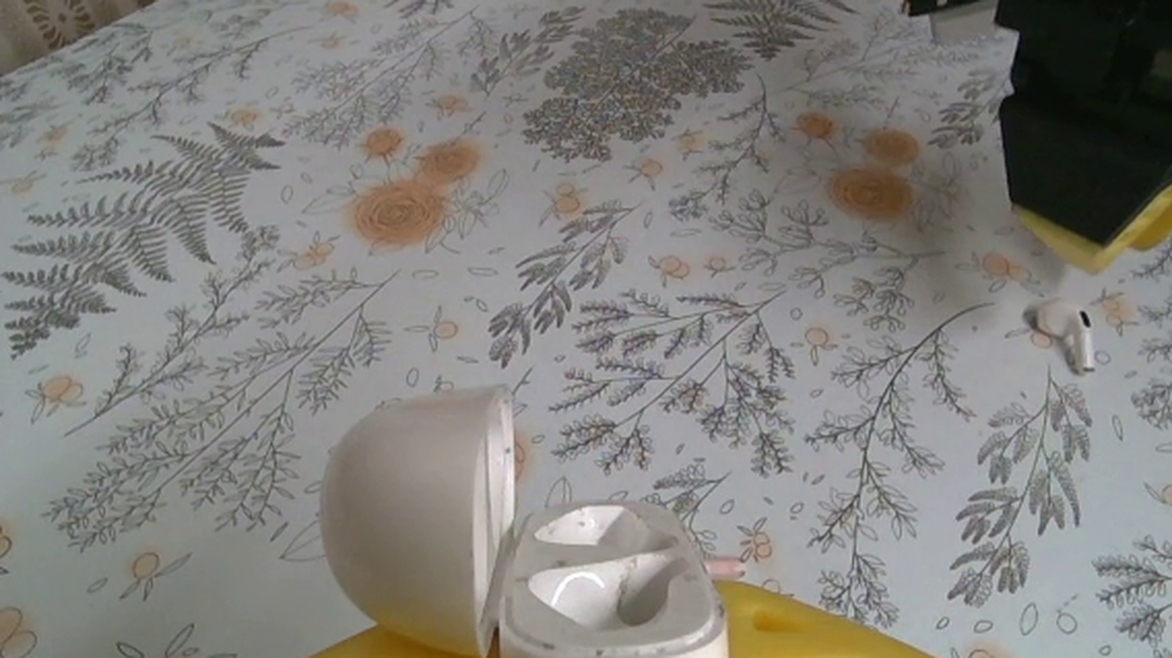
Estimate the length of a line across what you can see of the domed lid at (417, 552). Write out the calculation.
Real span ≈ 2.1 cm
Edges: (417, 399), (417, 640)
Span in the image = 640 - 399 = 241 px
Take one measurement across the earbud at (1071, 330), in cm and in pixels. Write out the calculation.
Real span ≈ 2.6 cm
Edges: (1046, 304), (1092, 352)
Span in the image = √((1092 - 1046)² + (352 - 304)²) = 66 px
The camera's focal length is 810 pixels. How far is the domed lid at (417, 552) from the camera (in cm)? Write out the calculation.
Distance from the camera = focal length × real span / span in the image = 810 × 2.1 / 241 = 7.1 cm
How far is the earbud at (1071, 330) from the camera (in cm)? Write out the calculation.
Distance from the camera = focal length × real span / span in the image = 810 × 2.6 / 66 = 31.9 cm
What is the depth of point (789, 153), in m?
0.398
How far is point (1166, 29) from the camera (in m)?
0.214
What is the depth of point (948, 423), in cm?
29.3
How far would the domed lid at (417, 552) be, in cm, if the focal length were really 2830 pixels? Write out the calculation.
Distance from the camera = focal length × real span / span in the image = 2830 × 2.1 / 241 = 24.7 cm
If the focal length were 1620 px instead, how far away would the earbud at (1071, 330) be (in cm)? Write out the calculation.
Distance from the camera = focal length × real span / span in the image = 1620 × 2.6 / 66 = 63.8 cm
